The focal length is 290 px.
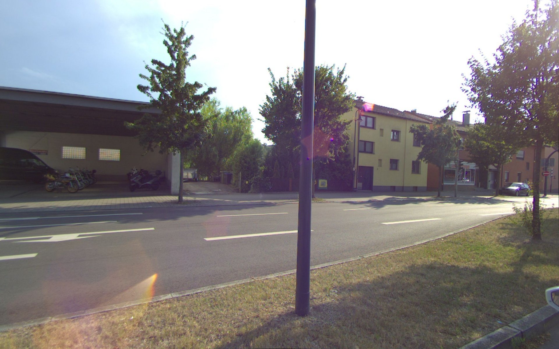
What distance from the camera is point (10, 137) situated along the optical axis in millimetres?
28513

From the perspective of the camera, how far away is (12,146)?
28.6 m

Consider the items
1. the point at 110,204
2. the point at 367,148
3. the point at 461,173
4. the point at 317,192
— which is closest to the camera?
the point at 110,204

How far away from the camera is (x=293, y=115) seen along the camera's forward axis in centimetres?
1710

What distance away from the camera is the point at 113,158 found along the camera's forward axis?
3240 centimetres

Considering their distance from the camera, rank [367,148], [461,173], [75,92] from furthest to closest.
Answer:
[461,173] → [367,148] → [75,92]

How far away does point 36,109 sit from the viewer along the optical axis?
17.1 m

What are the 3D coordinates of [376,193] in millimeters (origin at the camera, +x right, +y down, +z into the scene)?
(7623, 1279, 23089)

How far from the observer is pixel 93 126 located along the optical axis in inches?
990

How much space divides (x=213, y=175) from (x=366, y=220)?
1977cm

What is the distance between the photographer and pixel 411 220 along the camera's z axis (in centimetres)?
981

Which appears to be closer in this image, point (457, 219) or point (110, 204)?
point (457, 219)

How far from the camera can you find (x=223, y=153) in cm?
2833

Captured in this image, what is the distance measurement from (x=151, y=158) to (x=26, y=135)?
1168 centimetres

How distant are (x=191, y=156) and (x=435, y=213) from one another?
72.5ft

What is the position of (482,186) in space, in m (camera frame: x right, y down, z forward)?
(26.16, 1.25, 37.29)

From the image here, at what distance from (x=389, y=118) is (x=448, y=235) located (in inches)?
897

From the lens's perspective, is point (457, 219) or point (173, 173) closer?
point (457, 219)

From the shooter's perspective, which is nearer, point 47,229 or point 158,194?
point 47,229

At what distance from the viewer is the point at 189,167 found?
2594 centimetres

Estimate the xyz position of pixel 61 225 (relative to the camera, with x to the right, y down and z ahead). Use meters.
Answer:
(-5.84, 1.26, 7.61)

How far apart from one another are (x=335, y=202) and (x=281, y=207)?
3950 mm

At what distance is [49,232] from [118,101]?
440 inches
